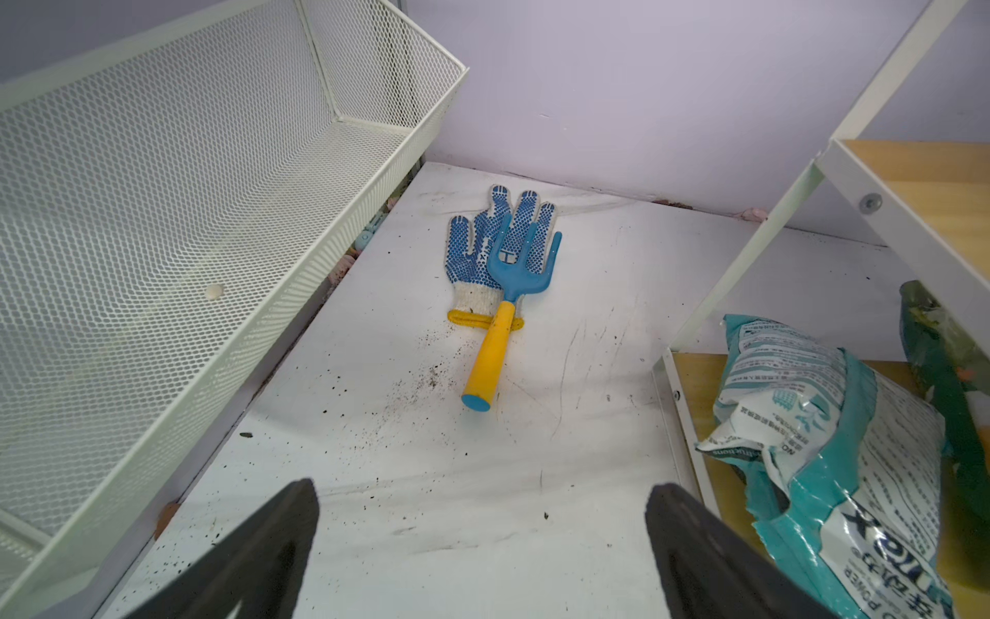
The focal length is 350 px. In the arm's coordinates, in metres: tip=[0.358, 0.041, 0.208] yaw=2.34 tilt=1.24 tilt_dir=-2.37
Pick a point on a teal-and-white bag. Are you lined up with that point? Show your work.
Teal-and-white bag: pixel (835, 429)
Where the gripper would land, going straight down: (486, 596)
Gap right in the image ≈ 0.173 m
Gap up in the image ≈ 0.048 m
Image right, in the arm's axes = (cos(yaw), sin(yaw)) = (cos(2.34), sin(2.34)) = (-0.696, 0.718)
Image up, in the arm's axes = (-sin(yaw), cos(yaw)) = (-0.718, -0.696)
Move = gap right · image right + gap up · image up = 0.173 · (-0.696, 0.718) + 0.048 · (-0.718, -0.696) = (-0.155, 0.091) m
Target = tip + move = (0.358, 0.041) + (-0.155, 0.091) = (0.203, 0.132) m
Distance to move = √((-0.155)² + 0.091²) = 0.180 m
Lined up (within 0.02 m)? 0.180 ≥ 0.02, so no
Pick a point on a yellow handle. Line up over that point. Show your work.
Yellow handle: pixel (495, 344)
Where the gripper would land, going straight down: (486, 596)
Gap right in the image ≈ 0.008 m
Gap up in the image ≈ 0.163 m
Image right, in the arm's axes = (cos(yaw), sin(yaw)) = (cos(2.34), sin(2.34)) = (-0.696, 0.718)
Image up, in the arm's axes = (-sin(yaw), cos(yaw)) = (-0.718, -0.696)
Move = gap right · image right + gap up · image up = 0.008 · (-0.696, 0.718) + 0.163 · (-0.718, -0.696) = (-0.123, -0.108) m
Target = tip + move = (0.358, 0.041) + (-0.123, -0.108) = (0.235, -0.067) m
Distance to move = √((-0.123)² + (-0.108)²) = 0.164 m
Lined up already (within 0.02 m)? 0.164 ≥ 0.02, so no
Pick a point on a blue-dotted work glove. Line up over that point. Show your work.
Blue-dotted work glove: pixel (472, 253)
Where the gripper would land, going straight down: (486, 596)
Gap right in the image ≈ -0.017 m
Gap up in the image ≈ 0.291 m
Image right, in the arm's axes = (cos(yaw), sin(yaw)) = (cos(2.34), sin(2.34)) = (-0.696, 0.718)
Image up, in the arm's axes = (-sin(yaw), cos(yaw)) = (-0.718, -0.696)
Move = gap right · image right + gap up · image up = -0.017 · (-0.696, 0.718) + 0.291 · (-0.718, -0.696) = (-0.197, -0.215) m
Target = tip + move = (0.358, 0.041) + (-0.197, -0.215) = (0.161, -0.174) m
Distance to move = √((-0.197)² + (-0.215)²) = 0.292 m
Lined up already (within 0.02 m)? 0.292 ≥ 0.02, so no
